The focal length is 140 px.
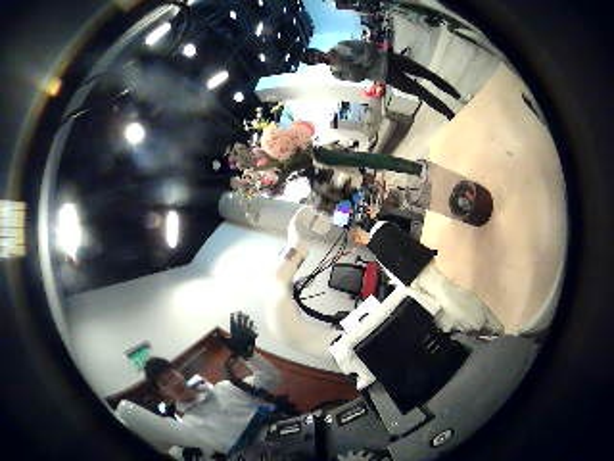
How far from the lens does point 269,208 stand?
245.5cm

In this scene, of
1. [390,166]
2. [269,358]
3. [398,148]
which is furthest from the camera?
[398,148]

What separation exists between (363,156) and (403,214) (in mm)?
1162

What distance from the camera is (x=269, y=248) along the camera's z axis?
2.50 m

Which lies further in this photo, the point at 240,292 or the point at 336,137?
the point at 336,137

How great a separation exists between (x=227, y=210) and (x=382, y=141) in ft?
11.33

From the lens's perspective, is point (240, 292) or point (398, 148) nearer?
point (240, 292)

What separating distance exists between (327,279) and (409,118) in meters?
3.16

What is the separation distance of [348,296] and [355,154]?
210.2 cm

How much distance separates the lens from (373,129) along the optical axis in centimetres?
286.8

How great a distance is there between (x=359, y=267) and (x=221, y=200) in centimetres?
282.6

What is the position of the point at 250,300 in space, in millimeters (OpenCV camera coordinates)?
(-684, 960, 1714)

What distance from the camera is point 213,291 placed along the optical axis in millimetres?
1712

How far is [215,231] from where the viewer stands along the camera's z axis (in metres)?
2.71

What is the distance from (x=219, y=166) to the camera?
8.383ft

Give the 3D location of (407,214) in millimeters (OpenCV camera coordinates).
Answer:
(981, -123, 1164)

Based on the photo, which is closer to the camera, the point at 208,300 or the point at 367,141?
the point at 208,300

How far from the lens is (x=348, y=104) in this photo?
9.647ft

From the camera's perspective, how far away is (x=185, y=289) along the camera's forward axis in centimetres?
157.9

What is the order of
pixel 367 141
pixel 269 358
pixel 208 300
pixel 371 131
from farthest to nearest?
pixel 367 141 → pixel 371 131 → pixel 208 300 → pixel 269 358

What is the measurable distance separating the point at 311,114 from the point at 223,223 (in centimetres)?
383.2

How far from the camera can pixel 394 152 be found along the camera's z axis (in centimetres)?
266.8

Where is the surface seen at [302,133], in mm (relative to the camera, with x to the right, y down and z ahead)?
(-1, -245, 338)
